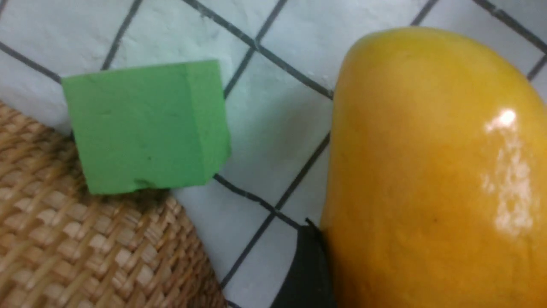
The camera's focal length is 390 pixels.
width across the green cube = 3 centimeters
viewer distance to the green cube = 10 centimeters
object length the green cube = 5 centimeters
